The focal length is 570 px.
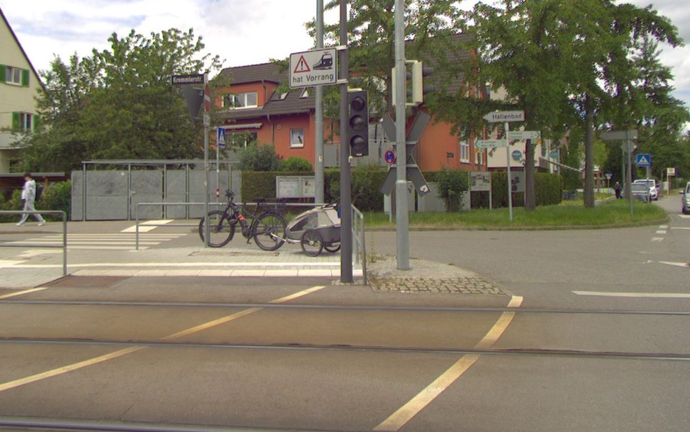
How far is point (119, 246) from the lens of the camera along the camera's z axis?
12578 millimetres

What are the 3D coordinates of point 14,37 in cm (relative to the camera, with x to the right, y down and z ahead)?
(-2073, -1070, 3244)

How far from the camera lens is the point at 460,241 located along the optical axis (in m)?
13.8

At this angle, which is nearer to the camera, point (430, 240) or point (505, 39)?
point (430, 240)

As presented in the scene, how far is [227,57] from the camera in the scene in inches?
1082

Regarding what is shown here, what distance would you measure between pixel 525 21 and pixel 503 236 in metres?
8.26

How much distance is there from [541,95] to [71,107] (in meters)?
20.8

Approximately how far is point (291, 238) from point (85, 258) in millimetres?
3810

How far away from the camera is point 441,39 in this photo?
17.2 meters

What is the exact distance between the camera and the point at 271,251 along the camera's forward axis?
10.7 metres

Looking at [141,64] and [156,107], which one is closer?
[141,64]

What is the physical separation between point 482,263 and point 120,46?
19.1 m

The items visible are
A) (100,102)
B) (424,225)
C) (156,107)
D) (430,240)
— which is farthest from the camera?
(156,107)

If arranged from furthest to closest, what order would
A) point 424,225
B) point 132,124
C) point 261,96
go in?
point 261,96 > point 132,124 > point 424,225

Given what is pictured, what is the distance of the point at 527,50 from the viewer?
18509 mm

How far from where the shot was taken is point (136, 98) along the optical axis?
955 inches

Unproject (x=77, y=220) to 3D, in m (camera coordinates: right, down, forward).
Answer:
(-9.73, 0.22, 19.64)

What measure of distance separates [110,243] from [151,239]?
1224 millimetres

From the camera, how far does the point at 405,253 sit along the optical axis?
10.5 meters

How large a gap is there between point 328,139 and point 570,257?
23.5 m

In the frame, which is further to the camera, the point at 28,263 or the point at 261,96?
the point at 261,96

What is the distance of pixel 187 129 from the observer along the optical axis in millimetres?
28135

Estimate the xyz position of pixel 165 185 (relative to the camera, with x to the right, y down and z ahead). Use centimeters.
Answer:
(-679, -109, 2083)
